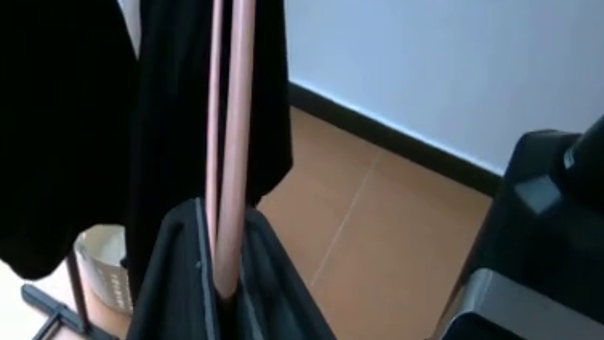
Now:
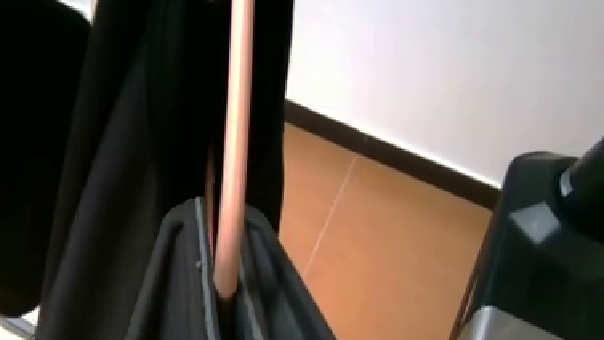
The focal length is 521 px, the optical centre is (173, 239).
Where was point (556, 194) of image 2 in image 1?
[559, 168]
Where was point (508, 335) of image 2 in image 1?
[503, 296]
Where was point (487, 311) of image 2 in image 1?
[484, 273]
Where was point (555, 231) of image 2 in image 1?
[556, 202]
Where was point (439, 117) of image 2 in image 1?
[465, 113]
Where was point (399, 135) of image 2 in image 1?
[424, 130]
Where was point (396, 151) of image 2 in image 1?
[420, 147]
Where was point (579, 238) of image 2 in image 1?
[579, 209]
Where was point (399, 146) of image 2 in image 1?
[424, 142]
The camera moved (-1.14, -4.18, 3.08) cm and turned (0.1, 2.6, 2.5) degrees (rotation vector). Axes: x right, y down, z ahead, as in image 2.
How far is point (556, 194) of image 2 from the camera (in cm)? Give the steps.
Same point in image 1: (559, 168)
Lens distortion: too large to triangulate
Estimated depth: about 47.3 cm
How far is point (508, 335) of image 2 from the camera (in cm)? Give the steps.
Same point in image 1: (503, 296)
Lens distortion: too large to triangulate
Estimated depth: about 41.8 cm
